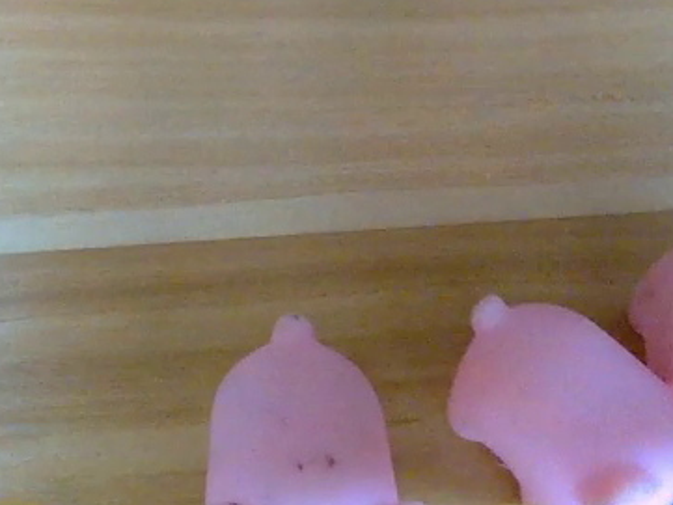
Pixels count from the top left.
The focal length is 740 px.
Operator: Could you tell me how far apart the pink pig at (297, 476) and the spot at (535, 436) really are?
A. 0.078 m
B. 0.022 m
C. 0.041 m
Robot: C
Operator: How far does the spot at (357, 10) sit from the spot at (206, 261)?
A. 0.040 m
B. 0.018 m
C. 0.086 m
Robot: C
Operator: How far into the scene is the pink pig at (297, 476), counting from the camera?
A. 0.056 m
B. 0.107 m
Robot: B
Operator: Camera-to-spot at (120, 312) range?
A. 0.537 m
B. 0.144 m
C. 0.075 m
D. 0.278 m
Robot: B
Operator: Is the spot at (662, 148) further back in the scene than the spot at (206, 261)?
A. No
B. Yes
Robot: B
